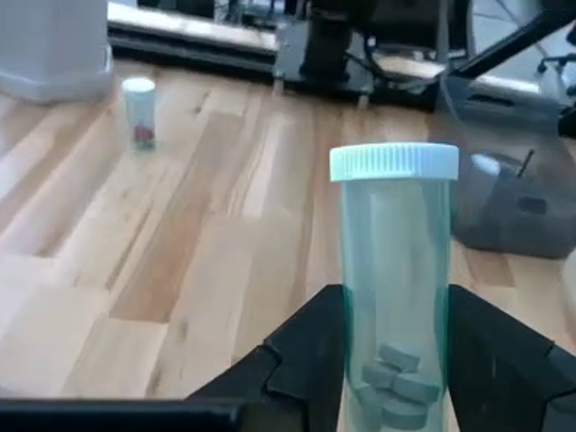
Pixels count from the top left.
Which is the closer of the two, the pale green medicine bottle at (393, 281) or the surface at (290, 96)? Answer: pale green medicine bottle at (393, 281)
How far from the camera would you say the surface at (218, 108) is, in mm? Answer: 559
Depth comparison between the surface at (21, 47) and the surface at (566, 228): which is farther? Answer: surface at (21, 47)
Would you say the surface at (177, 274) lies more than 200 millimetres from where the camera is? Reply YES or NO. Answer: YES.
